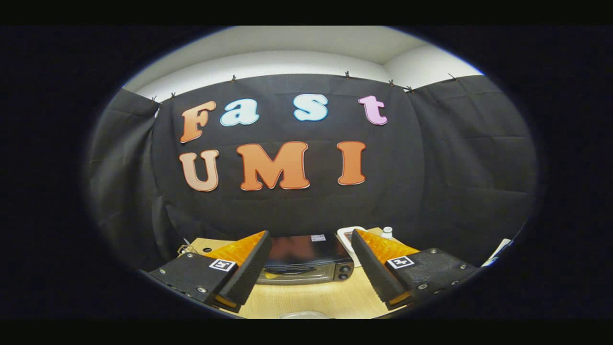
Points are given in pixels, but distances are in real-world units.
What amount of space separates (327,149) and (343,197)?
1.061ft

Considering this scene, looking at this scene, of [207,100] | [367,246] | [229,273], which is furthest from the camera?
[207,100]

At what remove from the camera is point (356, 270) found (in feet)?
1.635

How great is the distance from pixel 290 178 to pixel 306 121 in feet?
1.210

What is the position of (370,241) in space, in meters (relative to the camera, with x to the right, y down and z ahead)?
(0.051, 0.061, 0.117)

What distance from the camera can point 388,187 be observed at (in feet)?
2.994

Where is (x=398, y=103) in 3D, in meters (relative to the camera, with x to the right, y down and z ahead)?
(0.626, -0.614, 0.858)

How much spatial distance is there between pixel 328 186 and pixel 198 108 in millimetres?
974

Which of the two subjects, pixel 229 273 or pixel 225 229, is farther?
pixel 225 229

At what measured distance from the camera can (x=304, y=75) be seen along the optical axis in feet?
2.509

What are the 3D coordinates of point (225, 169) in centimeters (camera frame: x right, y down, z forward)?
(-47.0, -5.7, 77.8)

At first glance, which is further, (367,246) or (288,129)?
(288,129)

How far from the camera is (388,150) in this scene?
880 millimetres

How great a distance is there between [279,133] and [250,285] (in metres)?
0.807

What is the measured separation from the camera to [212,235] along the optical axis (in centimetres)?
82.1

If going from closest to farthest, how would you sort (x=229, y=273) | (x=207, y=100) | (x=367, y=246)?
(x=229, y=273) → (x=367, y=246) → (x=207, y=100)

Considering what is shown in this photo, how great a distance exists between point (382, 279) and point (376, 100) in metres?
1.084

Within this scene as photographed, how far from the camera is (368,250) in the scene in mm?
102

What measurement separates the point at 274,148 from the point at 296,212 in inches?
16.59

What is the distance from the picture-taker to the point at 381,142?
0.868 meters

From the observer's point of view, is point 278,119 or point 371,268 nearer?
point 371,268

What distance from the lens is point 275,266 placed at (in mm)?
435

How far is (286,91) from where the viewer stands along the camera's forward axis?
0.760 m
